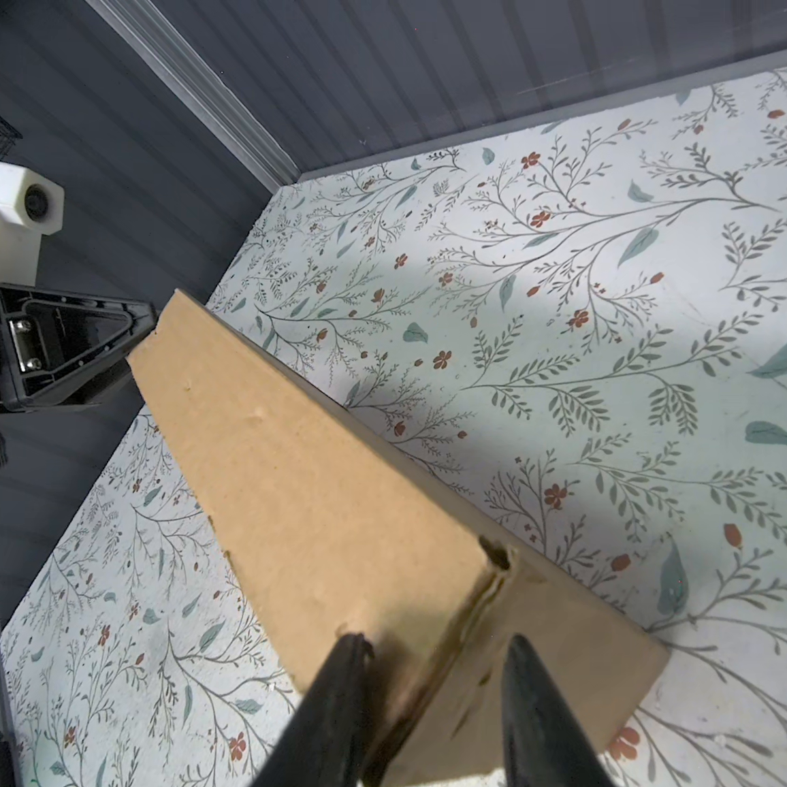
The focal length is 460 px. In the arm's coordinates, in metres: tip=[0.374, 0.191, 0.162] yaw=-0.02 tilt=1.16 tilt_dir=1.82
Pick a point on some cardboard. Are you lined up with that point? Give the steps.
Cardboard: at (357, 546)
Where the gripper would land if lowered vertically: (429, 659)
Error right in the picture ≈ -0.018 m
Error up in the picture ≈ 0.025 m
Picture right, in the arm's axes = (cos(yaw), sin(yaw)) = (cos(-0.02), sin(-0.02)) = (1.000, -0.020)
Picture up, in the arm's axes = (-sin(yaw), cos(yaw)) = (0.020, 1.000)
Move = error right * picture right + error up * picture up = -0.018 * (1.000, -0.020) + 0.025 * (0.020, 1.000) = (-0.017, 0.025) m
New position = tip + move = (0.374, 0.191) + (-0.017, 0.025) = (0.357, 0.216) m
Distance to move = sqrt((-0.017)^2 + 0.025^2) = 0.030 m
Lined up (within 0.02 m)? 0.030 >= 0.02, so no
